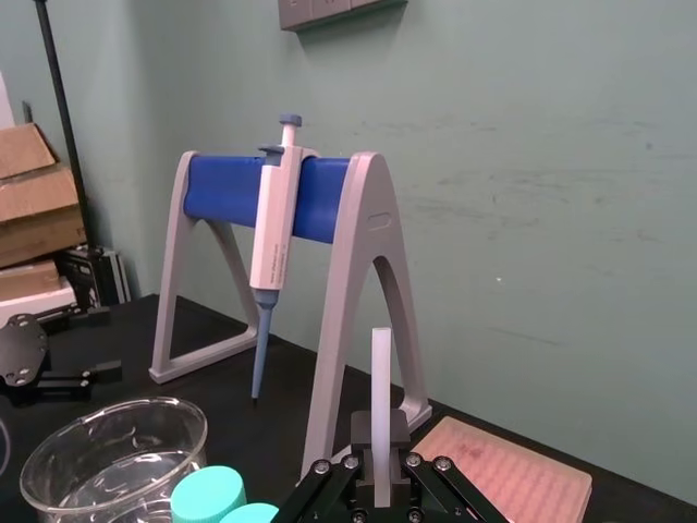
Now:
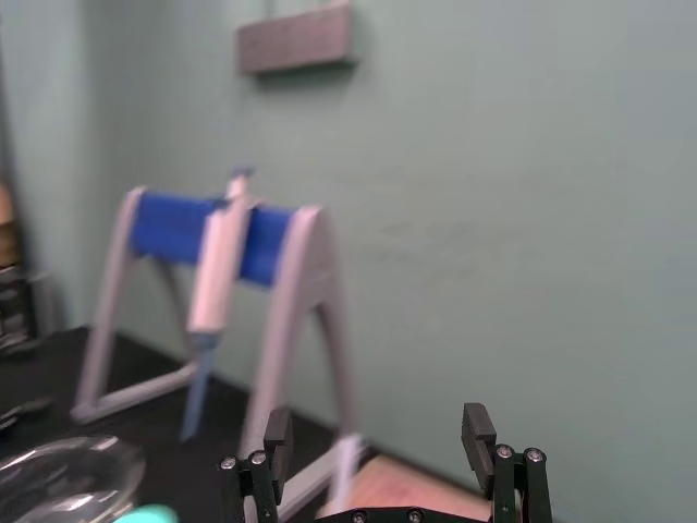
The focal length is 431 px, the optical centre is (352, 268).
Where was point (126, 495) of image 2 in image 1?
[193, 454]
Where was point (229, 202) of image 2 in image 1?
[279, 153]
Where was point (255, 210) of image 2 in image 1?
[305, 163]
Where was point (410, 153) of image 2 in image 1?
[468, 97]
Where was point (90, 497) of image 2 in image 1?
[159, 456]
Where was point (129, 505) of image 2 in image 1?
[196, 463]
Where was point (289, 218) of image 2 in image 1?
[344, 165]
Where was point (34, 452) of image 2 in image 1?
[103, 413]
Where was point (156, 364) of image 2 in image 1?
[220, 328]
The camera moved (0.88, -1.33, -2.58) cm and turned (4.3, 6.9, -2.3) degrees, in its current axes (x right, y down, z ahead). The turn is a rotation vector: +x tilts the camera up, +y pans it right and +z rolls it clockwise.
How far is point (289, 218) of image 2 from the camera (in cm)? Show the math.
In image 1: (344, 165)
Lens distortion: small
Corrected for the turn = (344, 165) rotated by (-4.3, -6.9, 2.3) degrees = (296, 197)
Shift in y = 197 - 218 = -21 px
Pixels from centre = 197 - 268 = -71 px
Depth = (focal length * move down - pixels from centre * move ahead) / shift = (431 * (-1.33) - (-71) * (-2.58)) / (-21) = (-573.23 - 183.18) / (-21) = -756.41 / (-21) = 36.0 cm
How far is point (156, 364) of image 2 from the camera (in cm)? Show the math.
In image 1: (220, 328)
Lens distortion: small
Corrected for the turn = (220, 328) rotated by (-4.3, -6.9, 2.3) degrees = (155, 358)
Shift in y = 358 - 364 = -6 px, too small to triangulate
Depth: about 65.8 cm
